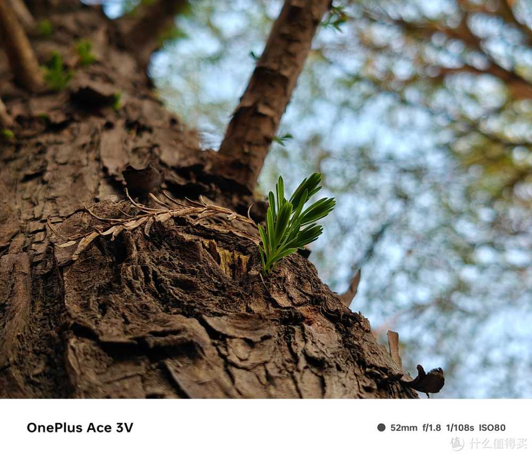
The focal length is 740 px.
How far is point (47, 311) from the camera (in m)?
0.18
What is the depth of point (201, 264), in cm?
19.2
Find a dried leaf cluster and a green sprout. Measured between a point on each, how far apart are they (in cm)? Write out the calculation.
Dried leaf cluster: pixel (144, 220), depth: about 19.8 cm
Green sprout: pixel (291, 221), depth: about 19.5 cm
Gap across the image: about 3.9 cm
Depth gap = 19.8 - 19.5 = 0.3 cm
Distance = sqrt(gap across the image^2 + depth gap^2) = sqrt(3.9^2 + 0.3^2) = 3.9 cm
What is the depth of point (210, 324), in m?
0.17
